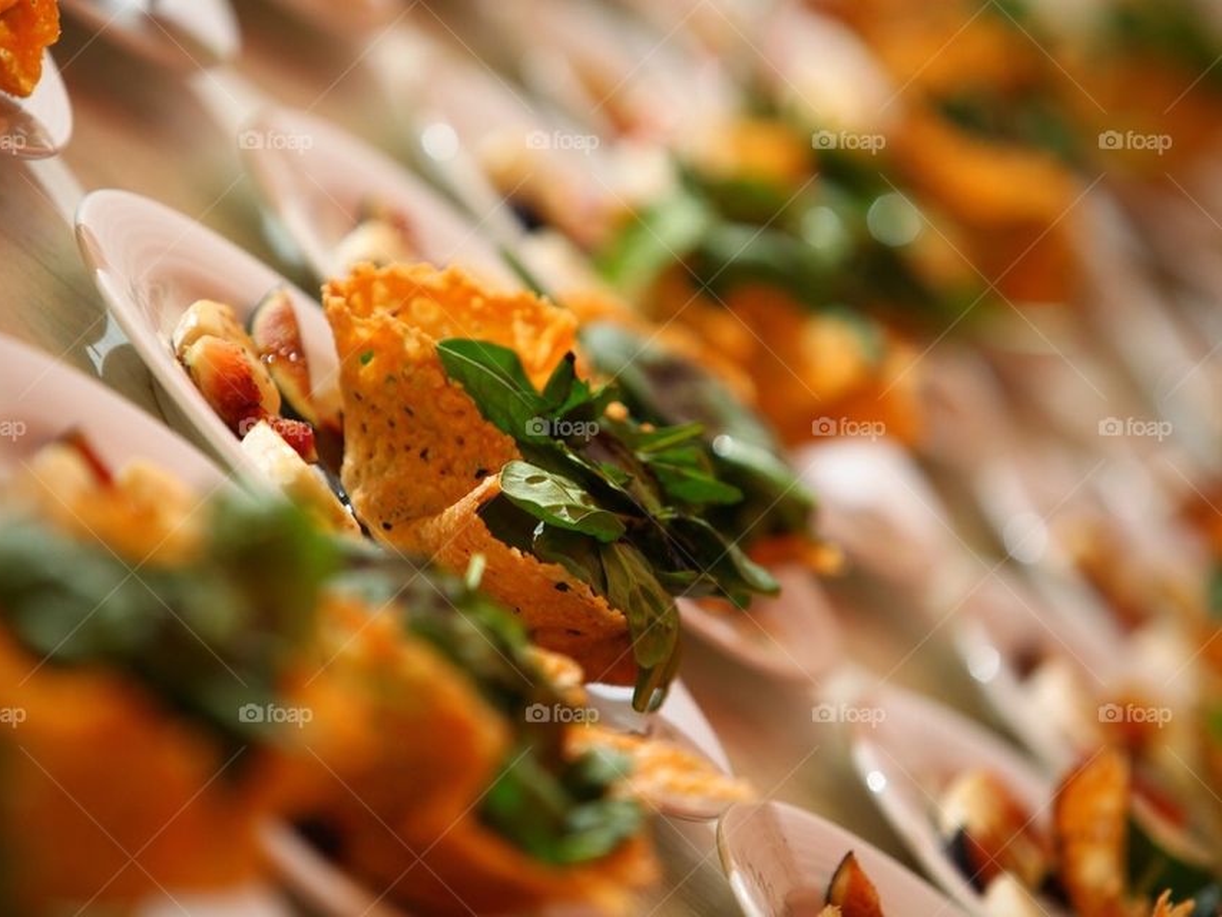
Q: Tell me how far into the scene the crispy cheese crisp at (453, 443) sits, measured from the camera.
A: 9 inches
